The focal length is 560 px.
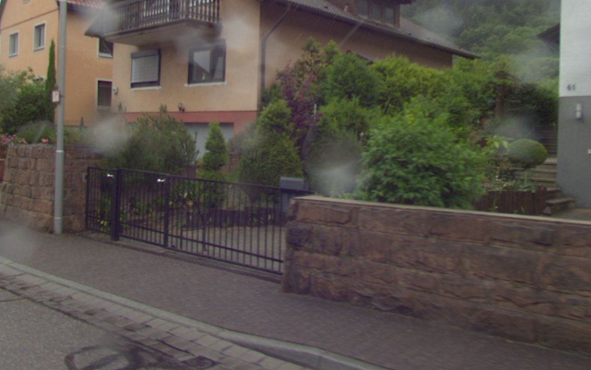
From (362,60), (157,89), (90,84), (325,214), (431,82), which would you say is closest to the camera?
(325,214)

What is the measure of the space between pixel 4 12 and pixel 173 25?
20.1 metres

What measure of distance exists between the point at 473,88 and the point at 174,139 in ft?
37.9

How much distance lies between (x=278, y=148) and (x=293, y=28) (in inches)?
357

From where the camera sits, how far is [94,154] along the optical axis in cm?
958

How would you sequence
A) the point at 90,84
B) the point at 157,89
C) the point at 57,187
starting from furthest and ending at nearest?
the point at 90,84 > the point at 157,89 > the point at 57,187

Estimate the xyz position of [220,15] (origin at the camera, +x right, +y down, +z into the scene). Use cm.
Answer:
(-246, -541, 1784)

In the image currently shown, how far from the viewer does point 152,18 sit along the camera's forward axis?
58.8ft

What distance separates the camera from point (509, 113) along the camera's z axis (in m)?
17.8

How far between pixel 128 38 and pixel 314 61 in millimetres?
7566

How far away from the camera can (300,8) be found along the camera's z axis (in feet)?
55.7

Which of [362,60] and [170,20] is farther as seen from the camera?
[170,20]

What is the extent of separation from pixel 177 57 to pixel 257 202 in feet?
35.7

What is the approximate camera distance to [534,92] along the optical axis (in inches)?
695

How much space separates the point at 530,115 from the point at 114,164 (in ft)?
43.5

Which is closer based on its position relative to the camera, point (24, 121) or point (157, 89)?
point (157, 89)

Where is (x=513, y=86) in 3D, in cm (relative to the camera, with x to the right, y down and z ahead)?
(667, -297, 1769)

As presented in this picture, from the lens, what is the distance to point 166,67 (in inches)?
785

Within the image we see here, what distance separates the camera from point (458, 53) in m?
25.7

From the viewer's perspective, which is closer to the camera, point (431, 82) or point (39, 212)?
point (39, 212)

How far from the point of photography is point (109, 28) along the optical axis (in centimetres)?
1972

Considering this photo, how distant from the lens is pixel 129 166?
1004cm

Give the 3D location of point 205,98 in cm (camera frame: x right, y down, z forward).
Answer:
(-305, -282, 1853)
